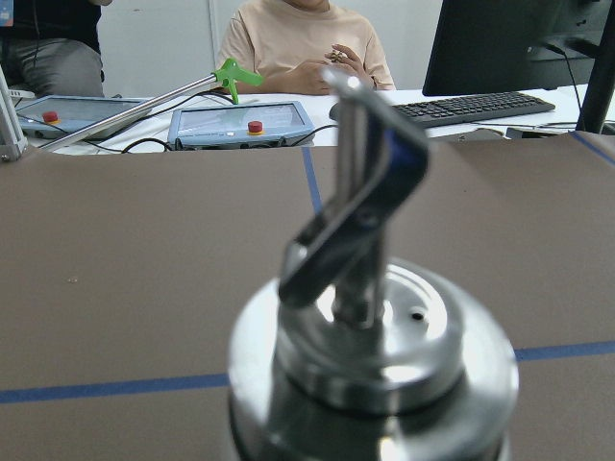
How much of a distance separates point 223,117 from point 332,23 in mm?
659

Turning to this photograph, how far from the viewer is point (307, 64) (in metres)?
1.229

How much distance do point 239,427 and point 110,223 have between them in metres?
0.341

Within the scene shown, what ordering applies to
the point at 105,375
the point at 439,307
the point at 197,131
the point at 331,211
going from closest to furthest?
1. the point at 331,211
2. the point at 439,307
3. the point at 105,375
4. the point at 197,131

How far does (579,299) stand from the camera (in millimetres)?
351

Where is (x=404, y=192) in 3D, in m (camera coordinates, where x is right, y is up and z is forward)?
(0.026, 0.010, 0.121)

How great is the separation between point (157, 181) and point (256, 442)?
1.407ft

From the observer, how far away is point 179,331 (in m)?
0.318

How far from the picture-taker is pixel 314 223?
0.150 meters

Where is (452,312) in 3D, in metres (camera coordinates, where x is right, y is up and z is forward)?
(0.054, -0.032, 0.168)

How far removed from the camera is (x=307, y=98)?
1208 millimetres

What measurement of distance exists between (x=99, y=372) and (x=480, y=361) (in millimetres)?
236

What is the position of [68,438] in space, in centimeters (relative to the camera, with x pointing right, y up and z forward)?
(-13.4, -11.7, 24.7)

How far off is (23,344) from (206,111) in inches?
31.50

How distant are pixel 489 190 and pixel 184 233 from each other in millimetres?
344

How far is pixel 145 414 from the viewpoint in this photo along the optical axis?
0.260 metres

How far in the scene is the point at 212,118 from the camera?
0.983 meters

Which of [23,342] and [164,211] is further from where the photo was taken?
[164,211]

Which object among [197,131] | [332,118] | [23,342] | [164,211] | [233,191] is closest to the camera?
[23,342]

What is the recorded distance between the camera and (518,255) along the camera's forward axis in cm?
40.2

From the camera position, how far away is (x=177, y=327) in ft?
1.057

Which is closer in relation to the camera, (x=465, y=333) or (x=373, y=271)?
(x=373, y=271)

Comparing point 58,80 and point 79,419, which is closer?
point 79,419
